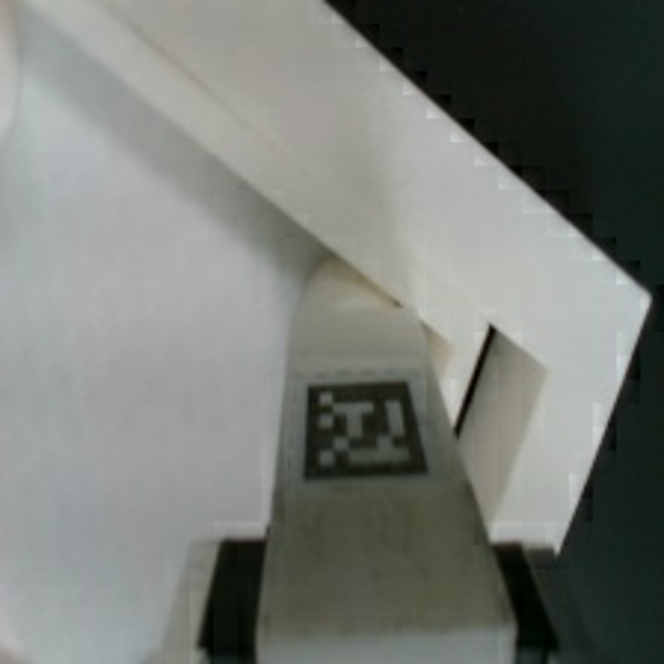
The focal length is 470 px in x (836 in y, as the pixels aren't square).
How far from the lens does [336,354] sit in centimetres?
9.8

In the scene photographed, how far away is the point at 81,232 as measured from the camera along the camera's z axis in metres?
0.135

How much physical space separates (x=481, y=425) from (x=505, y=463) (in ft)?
0.043

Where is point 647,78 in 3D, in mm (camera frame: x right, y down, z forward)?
(89, -40, 134)

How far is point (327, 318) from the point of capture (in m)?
0.108

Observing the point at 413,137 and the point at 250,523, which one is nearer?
the point at 413,137

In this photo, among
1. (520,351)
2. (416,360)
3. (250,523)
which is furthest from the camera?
(250,523)

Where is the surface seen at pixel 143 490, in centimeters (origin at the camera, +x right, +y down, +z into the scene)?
(-6.2, 3.0, 15.1)

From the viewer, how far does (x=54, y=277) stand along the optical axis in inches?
5.40

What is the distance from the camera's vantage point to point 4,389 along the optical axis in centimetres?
14.3

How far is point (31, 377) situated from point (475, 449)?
13.5 cm

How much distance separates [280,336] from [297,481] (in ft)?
0.237

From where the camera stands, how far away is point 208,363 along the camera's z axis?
144mm

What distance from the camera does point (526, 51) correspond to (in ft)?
0.432

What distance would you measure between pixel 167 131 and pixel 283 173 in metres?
0.043

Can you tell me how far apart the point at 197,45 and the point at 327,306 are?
0.142 ft

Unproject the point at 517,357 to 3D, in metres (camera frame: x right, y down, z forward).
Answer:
(0.050, 0.005, 0.130)

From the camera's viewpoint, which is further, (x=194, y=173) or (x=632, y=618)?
(x=632, y=618)

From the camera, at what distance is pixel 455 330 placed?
0.116m

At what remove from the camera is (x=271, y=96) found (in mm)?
104

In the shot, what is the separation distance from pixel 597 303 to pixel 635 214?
3.8 centimetres

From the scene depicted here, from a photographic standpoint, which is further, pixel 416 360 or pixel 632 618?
pixel 632 618

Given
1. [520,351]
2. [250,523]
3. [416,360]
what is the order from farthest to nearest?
1. [250,523]
2. [520,351]
3. [416,360]
